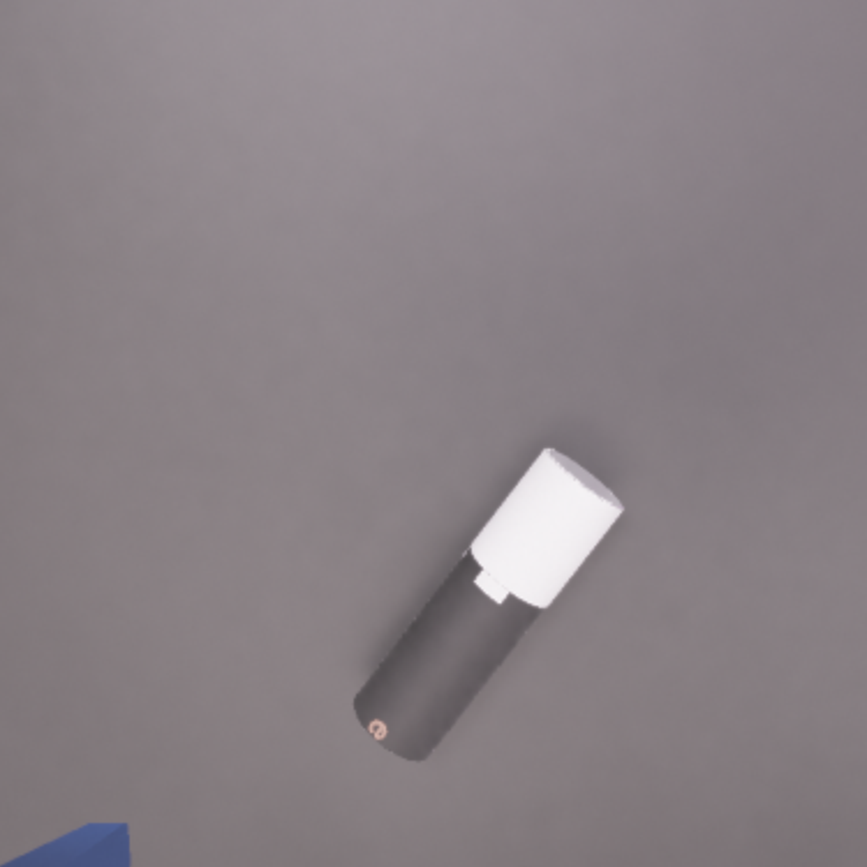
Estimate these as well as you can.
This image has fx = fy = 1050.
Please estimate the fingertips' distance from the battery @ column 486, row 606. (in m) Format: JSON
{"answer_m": 0.086}
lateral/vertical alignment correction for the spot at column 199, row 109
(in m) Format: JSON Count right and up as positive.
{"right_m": -0.067, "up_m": 0.100}
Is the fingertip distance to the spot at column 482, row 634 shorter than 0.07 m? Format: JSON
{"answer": false}
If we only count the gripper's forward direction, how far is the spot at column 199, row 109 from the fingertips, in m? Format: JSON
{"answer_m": 0.105}
